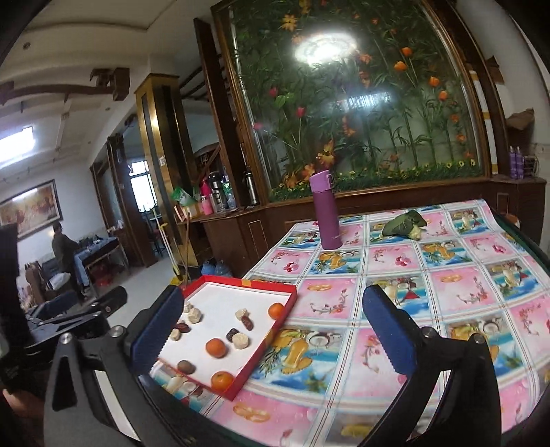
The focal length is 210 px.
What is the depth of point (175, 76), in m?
1.985
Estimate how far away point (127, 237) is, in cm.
334.9
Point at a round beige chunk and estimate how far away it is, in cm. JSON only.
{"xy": [239, 339], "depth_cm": 31.3}
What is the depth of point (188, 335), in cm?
35.2
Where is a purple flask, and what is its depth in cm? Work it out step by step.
Location: (321, 183)
Edge pixels: (315, 212), (337, 208)
Span in the image = √((337 - 315)² + (212 - 208)²) = 22 px
Physical span ≈ 6.2 cm
Distance = focal length · physical span / span in the image = 210 · 6.2 / 22 = 59.2 cm
